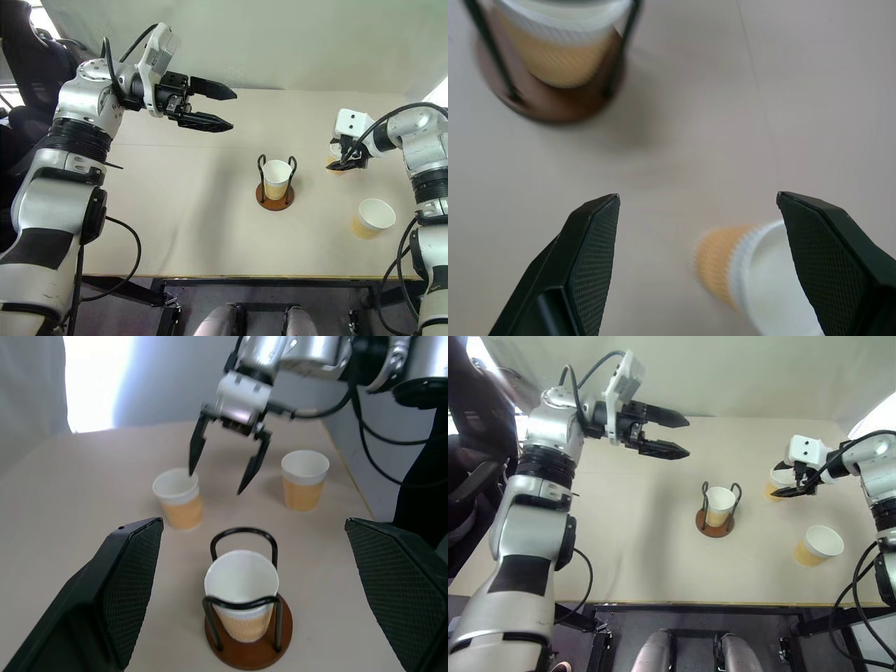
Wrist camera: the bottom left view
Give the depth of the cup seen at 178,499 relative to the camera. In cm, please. Somewhere near 39.2cm.
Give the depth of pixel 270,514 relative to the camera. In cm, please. Somewhere near 44.8cm.
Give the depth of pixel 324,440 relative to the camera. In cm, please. Somewhere near 57.8cm.
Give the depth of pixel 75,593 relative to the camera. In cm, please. Somewhere near 6.0cm.
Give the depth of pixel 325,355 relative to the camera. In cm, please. Somewhere near 28.1cm.
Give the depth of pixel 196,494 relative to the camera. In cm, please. Somewhere near 40.8cm.
